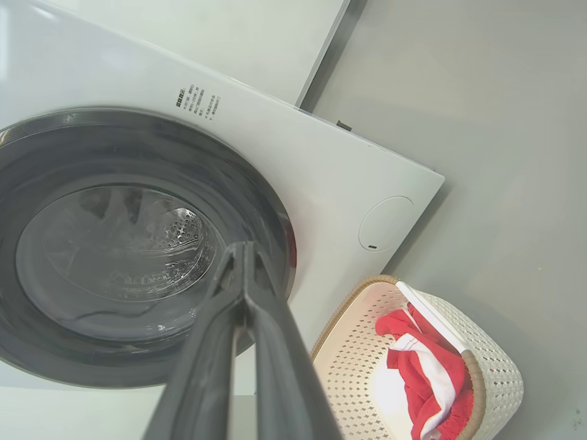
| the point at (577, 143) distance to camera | 42 cm |
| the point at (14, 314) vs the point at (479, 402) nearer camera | the point at (479, 402) |
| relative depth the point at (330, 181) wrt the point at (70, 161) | 14 cm |
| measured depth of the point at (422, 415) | 39 cm |
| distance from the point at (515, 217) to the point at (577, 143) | 11 cm |
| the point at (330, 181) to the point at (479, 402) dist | 33 cm |
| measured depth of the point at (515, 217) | 46 cm |
